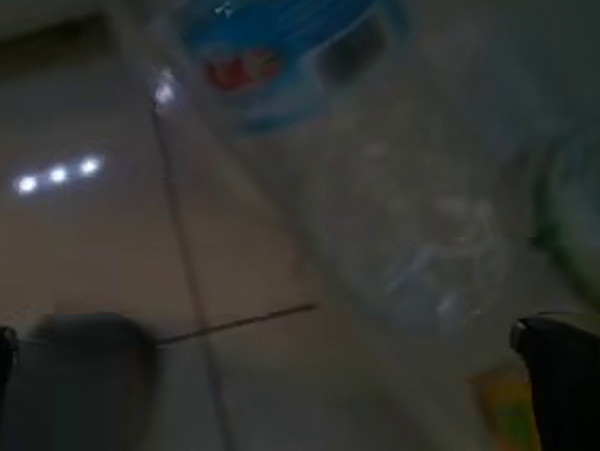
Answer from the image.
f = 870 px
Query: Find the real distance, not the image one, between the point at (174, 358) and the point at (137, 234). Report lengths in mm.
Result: 101 millimeters
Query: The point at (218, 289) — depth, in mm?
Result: 674 millimeters
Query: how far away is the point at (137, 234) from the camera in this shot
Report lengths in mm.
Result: 675 millimeters
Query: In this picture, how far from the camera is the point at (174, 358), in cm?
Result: 66.5 centimeters
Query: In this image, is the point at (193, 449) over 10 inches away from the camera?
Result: yep
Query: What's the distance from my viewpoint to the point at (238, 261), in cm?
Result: 67.7 centimeters
